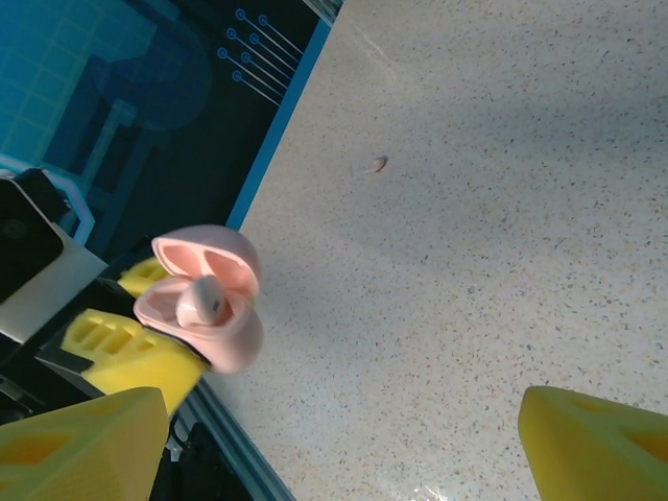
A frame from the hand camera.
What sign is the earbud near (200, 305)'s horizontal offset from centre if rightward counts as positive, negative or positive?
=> negative
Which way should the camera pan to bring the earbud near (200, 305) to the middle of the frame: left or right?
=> left
